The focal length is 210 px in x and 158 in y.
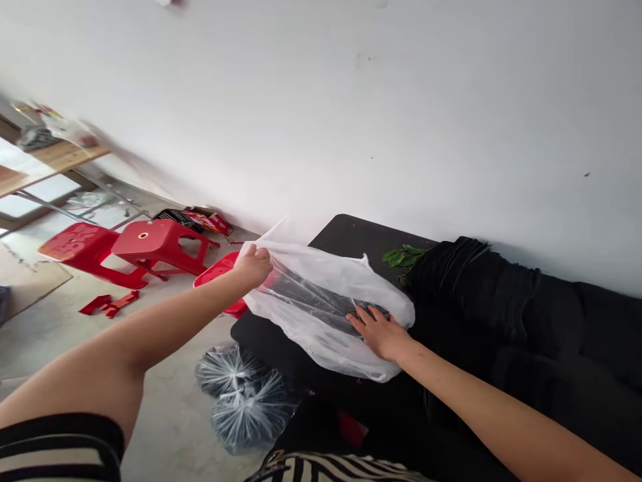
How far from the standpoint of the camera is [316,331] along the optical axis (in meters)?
0.423

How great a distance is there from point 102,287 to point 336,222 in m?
1.850

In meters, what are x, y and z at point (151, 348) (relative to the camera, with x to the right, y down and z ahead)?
(-0.185, 0.155, 0.216)

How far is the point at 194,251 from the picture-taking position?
1.439m

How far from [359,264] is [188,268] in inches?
42.38

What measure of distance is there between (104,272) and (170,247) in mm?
816

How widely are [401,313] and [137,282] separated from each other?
1762 mm

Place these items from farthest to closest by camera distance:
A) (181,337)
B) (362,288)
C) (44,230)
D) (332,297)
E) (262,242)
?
(44,230) → (332,297) → (262,242) → (362,288) → (181,337)

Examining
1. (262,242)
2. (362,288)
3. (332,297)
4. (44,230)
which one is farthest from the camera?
(44,230)

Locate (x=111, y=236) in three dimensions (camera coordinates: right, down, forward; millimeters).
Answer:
(-1211, -37, 1135)

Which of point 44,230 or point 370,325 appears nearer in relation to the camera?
point 370,325

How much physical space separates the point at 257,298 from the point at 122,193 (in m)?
2.563

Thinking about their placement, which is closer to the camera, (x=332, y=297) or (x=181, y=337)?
(x=181, y=337)

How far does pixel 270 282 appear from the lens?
0.546 m

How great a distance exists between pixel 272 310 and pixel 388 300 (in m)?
0.243

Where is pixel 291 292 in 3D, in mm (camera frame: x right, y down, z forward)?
(-79, 176, 546)

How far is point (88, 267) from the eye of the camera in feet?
4.151

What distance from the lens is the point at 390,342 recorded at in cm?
40.1

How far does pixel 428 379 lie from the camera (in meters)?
0.337

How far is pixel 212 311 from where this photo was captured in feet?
0.966

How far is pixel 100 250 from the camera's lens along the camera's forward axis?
1176mm

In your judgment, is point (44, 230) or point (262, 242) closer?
point (262, 242)

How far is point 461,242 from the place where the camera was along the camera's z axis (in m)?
0.570
